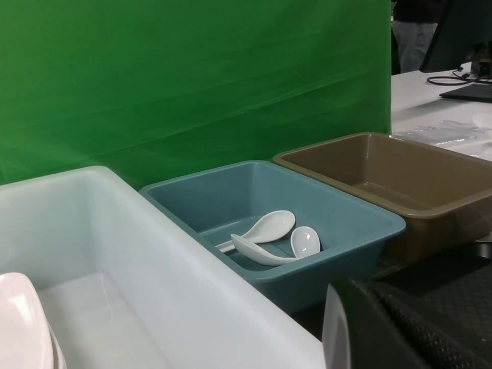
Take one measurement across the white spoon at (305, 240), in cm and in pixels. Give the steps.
Physical span ≈ 3.8 cm
Edge pixels: (291, 245), (318, 237)
Span in pixels = √((318 - 291)² + (245 - 237)²) = 28 px
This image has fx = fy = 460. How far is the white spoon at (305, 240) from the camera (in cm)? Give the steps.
Depth = focal length · physical span / span in pixels = 460 · 3.8 / 28 = 62.4 cm
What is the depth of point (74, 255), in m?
0.616
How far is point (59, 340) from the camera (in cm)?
51.1
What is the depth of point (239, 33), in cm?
68.2
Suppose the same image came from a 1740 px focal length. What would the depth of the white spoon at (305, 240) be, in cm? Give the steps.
Depth = focal length · physical span / span in pixels = 1740 · 3.8 / 28 = 236.1 cm
